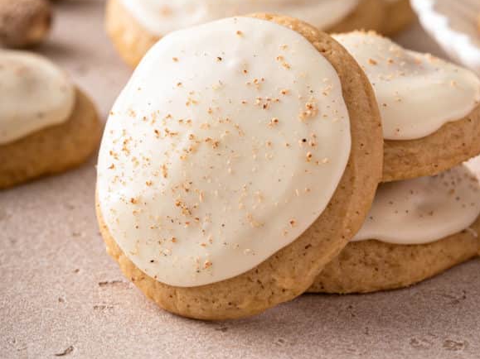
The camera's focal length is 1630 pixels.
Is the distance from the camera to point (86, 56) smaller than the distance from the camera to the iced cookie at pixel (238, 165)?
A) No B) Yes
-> A)
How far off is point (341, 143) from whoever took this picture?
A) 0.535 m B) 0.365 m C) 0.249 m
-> B)
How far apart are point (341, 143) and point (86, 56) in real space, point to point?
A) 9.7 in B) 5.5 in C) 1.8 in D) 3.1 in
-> B)
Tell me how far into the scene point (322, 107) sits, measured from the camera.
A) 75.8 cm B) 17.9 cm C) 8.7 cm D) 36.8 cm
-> D)
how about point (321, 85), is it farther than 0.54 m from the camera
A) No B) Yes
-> A)
